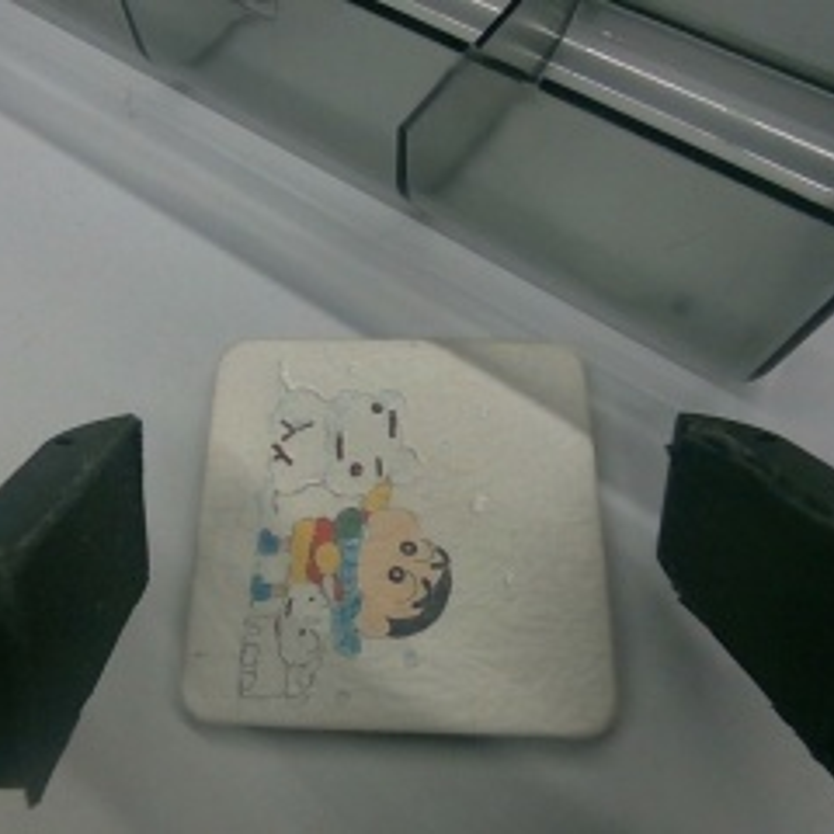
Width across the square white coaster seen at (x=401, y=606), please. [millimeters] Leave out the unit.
57
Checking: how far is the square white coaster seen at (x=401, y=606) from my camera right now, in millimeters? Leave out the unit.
104
